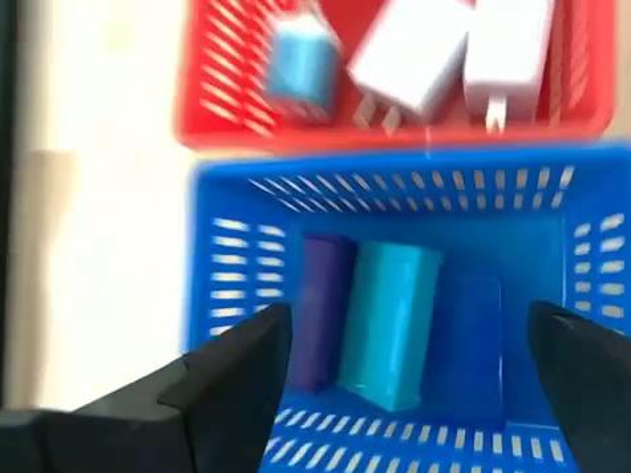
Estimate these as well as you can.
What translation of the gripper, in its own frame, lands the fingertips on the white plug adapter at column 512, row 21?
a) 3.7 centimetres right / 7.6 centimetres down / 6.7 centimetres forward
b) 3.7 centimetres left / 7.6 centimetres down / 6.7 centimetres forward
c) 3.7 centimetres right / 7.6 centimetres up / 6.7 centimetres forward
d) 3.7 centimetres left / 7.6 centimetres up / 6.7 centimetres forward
c
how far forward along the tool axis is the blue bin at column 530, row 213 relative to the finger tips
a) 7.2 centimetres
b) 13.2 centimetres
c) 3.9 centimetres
a
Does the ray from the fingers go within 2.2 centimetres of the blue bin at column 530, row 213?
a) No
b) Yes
a
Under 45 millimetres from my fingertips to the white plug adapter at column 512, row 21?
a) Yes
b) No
b
